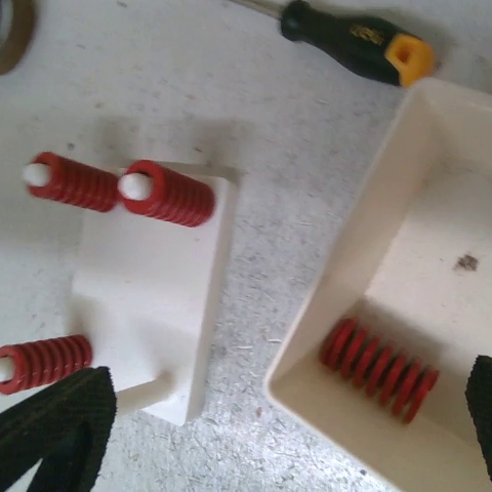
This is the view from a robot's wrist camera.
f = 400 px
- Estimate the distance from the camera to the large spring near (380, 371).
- approximately 19.1 centimeters
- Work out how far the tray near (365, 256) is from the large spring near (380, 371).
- approximately 5.6 centimeters
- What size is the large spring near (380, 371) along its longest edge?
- approximately 5.4 centimeters
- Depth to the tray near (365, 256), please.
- approximately 19.4 centimeters
